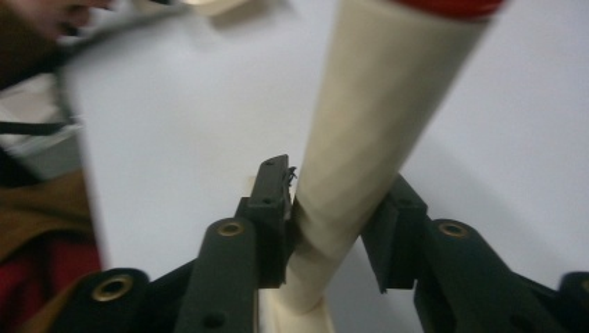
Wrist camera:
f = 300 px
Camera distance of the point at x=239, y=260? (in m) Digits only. 0.062
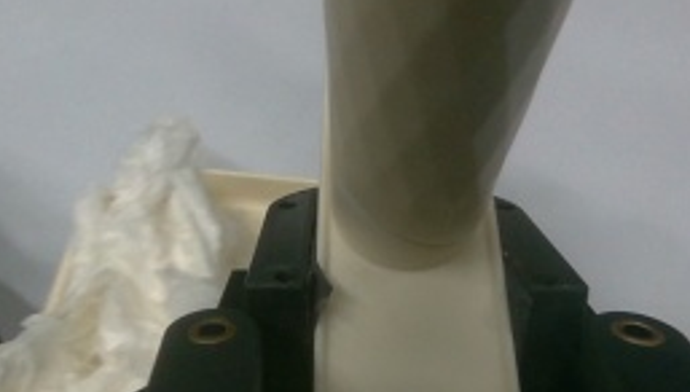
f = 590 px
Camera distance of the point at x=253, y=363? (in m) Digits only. 0.066
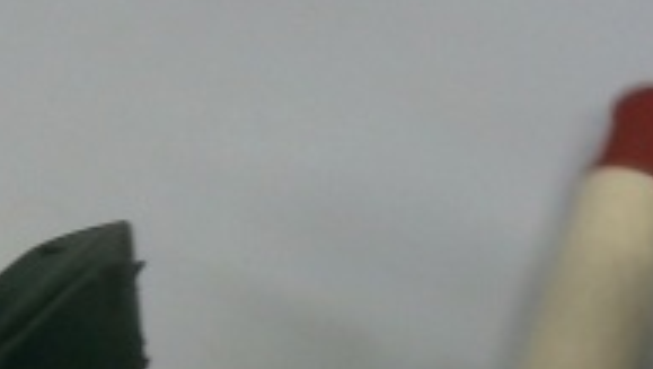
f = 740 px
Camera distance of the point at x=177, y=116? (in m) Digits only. 0.220
